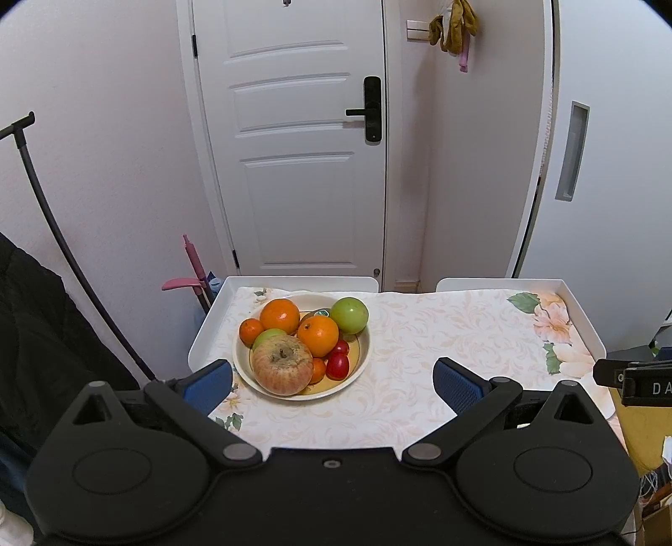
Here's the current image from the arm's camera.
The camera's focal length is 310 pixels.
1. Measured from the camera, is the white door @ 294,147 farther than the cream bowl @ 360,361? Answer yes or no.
Yes.
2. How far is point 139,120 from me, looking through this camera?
78.3 centimeters.
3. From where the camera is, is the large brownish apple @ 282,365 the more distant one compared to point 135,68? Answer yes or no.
No.
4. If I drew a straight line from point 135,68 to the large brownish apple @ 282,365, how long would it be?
106.7 centimeters.
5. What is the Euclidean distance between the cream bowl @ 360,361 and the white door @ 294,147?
106.6 centimeters.
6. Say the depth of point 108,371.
55.5 centimeters.
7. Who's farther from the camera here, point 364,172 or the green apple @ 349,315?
Point 364,172.
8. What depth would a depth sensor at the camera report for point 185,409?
7.5 centimeters.
